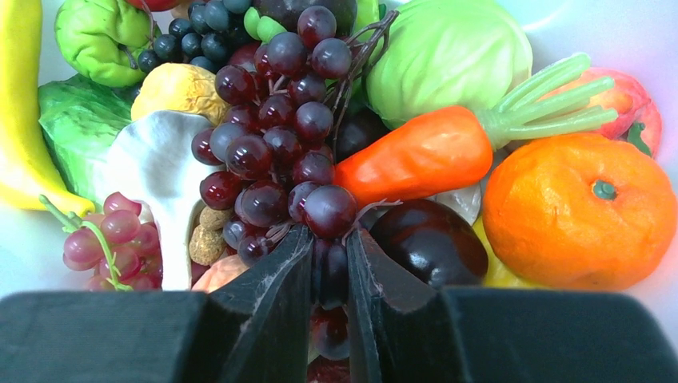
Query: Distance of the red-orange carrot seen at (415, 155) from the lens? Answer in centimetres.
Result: It's 16.8cm away.
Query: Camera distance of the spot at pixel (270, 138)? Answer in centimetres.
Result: Roughly 16.2cm from the viewpoint.
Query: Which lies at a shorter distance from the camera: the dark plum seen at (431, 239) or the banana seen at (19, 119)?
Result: I'd say the dark plum.
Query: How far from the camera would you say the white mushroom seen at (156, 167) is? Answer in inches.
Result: Depth: 7.2in.
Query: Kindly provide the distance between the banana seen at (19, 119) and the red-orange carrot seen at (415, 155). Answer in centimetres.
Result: Roughly 26.0cm in a straight line.
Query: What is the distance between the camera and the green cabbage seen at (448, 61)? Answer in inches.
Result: The green cabbage seen at (448, 61) sits about 6.8in away.
